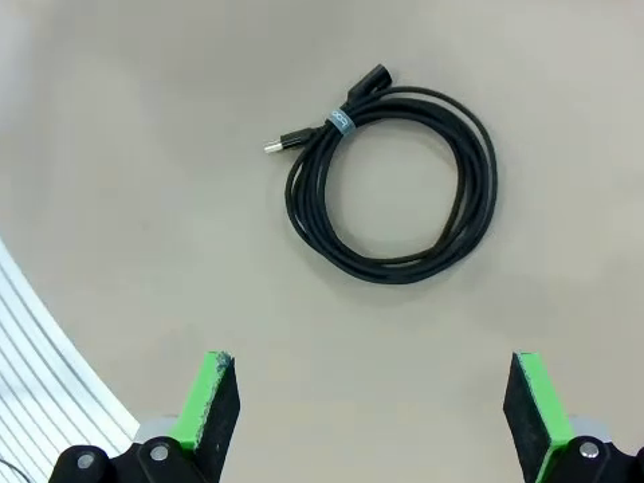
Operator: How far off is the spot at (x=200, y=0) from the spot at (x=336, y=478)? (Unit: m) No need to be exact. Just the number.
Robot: 0.39
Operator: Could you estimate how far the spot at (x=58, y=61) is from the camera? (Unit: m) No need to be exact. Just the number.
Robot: 0.39
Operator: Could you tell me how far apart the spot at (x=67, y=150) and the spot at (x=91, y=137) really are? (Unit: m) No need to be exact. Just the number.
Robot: 0.03
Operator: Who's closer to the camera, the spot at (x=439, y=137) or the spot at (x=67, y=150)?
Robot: spot at (x=439, y=137)
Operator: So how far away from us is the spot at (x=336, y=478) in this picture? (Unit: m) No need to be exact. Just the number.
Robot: 0.33
